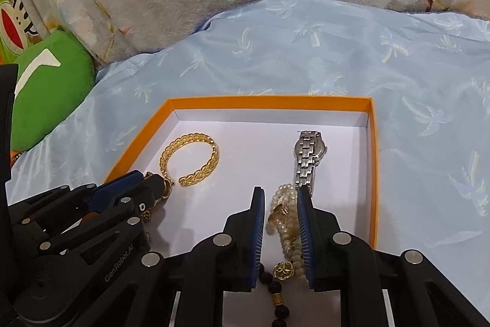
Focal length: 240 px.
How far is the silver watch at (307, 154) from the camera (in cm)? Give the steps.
Physical size: about 4.7 cm
Endpoints: (296, 189), (316, 130)
Size in pixels = sqrt((316 - 296)^2 + (189 - 130)^2) = 62 px
Distance from the camera = focal length * physical size / size in pixels = 240 * 4.7 / 62 = 18.2 cm
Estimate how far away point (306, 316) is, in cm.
10.1
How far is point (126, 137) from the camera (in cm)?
24.7
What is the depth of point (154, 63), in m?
0.352
